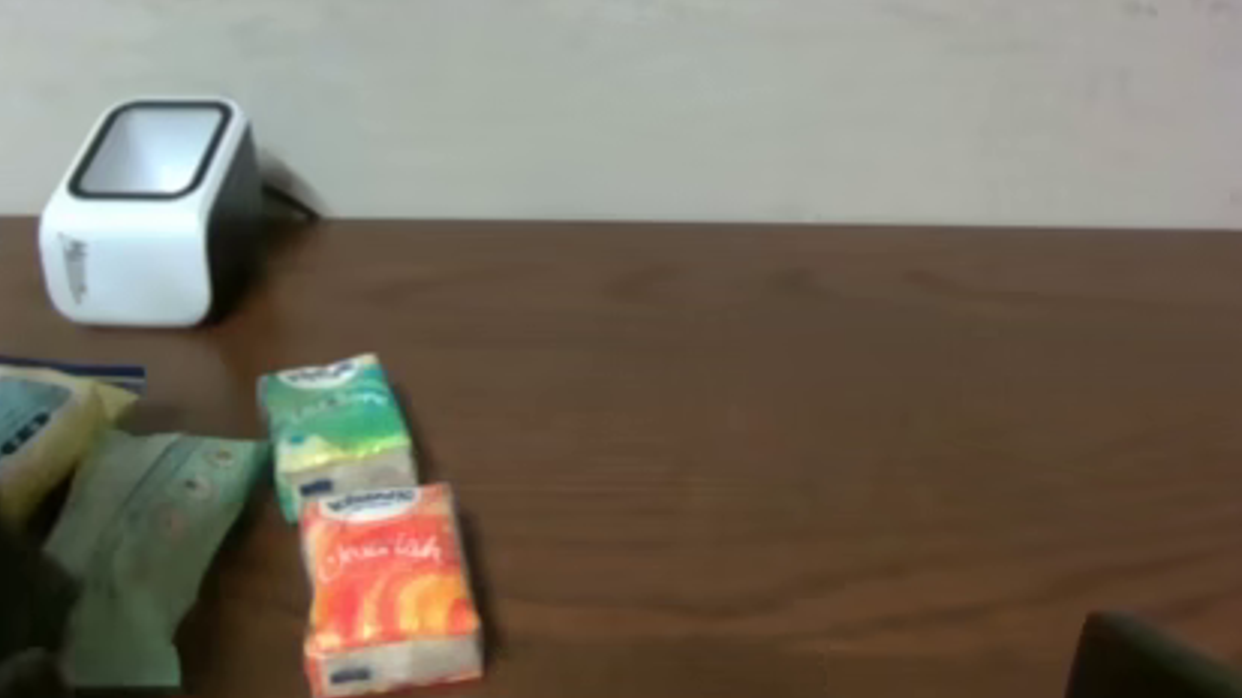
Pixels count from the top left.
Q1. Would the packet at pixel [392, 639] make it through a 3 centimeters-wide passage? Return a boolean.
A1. false

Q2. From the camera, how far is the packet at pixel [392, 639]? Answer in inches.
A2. 11.3 inches

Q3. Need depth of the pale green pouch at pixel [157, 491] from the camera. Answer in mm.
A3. 333 millimeters

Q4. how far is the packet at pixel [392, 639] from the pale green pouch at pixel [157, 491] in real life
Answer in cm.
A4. 10.6 centimeters

